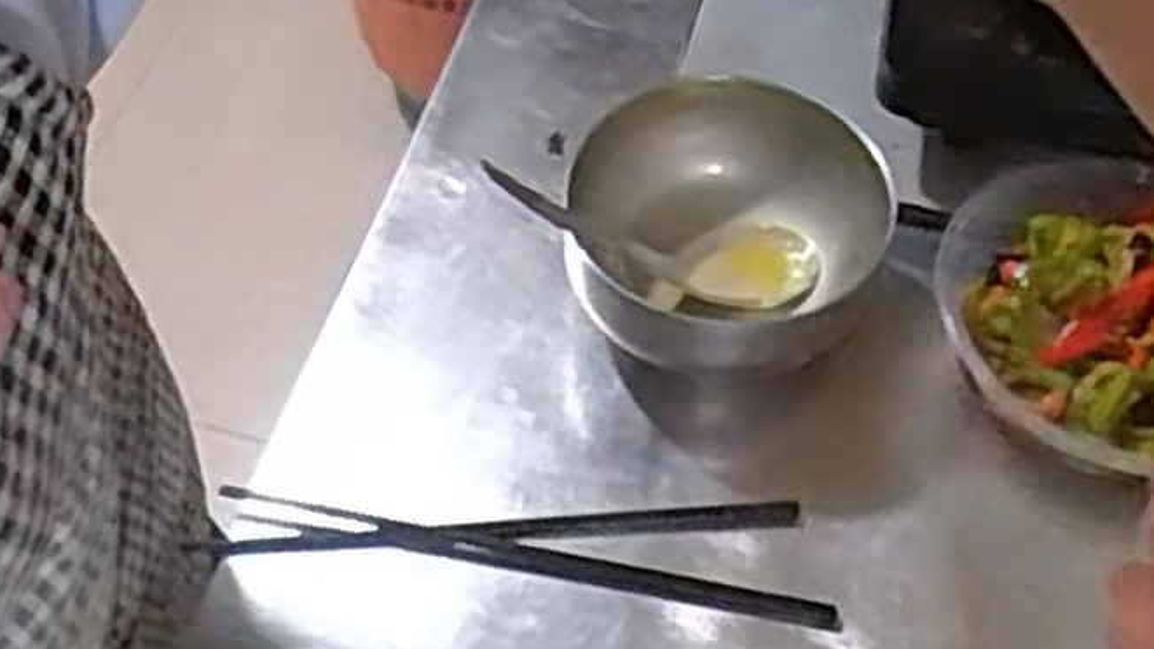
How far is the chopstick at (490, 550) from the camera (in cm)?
52.6
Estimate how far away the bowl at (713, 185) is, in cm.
56.8
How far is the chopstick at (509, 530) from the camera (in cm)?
53.3
